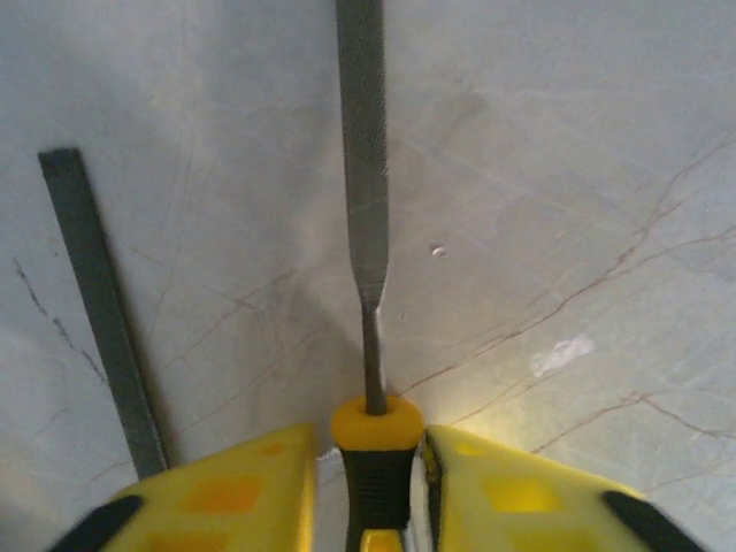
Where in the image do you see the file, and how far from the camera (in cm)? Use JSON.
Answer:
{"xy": [365, 151], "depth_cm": 7.7}

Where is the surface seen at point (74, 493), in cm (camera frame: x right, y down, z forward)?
(-6.7, 5.0, 10.4)

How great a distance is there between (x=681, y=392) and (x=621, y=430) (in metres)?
0.013

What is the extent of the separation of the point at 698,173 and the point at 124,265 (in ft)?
0.342

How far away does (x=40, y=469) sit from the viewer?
10.3 cm

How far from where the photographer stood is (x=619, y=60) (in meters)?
0.071

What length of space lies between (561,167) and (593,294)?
24mm

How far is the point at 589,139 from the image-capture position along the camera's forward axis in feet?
0.246

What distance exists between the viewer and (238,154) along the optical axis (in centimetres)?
8.0

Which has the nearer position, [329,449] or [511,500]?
[511,500]

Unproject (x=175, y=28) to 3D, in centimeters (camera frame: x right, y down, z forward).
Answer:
(-3.1, -4.1, 7.4)

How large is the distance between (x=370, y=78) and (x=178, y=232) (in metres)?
0.044

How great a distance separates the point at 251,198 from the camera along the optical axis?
0.268 ft

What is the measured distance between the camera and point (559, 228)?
80 millimetres

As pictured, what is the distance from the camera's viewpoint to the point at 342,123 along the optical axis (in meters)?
0.077

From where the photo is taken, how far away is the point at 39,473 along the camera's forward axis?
0.103 m
